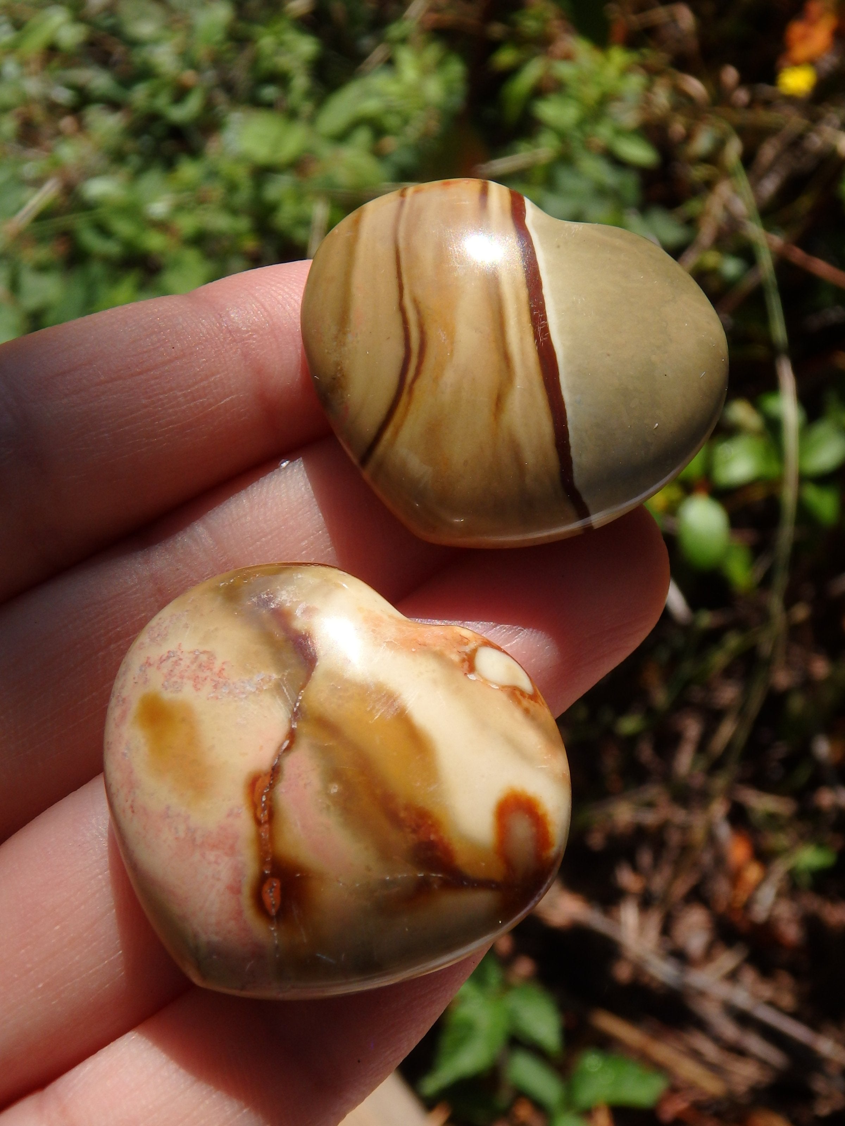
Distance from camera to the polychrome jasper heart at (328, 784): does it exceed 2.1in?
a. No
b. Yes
b
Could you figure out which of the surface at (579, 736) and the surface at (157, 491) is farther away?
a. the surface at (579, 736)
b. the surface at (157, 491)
a
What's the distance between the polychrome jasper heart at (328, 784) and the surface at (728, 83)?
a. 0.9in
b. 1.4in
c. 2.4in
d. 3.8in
d
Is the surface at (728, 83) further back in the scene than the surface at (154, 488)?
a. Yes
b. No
a
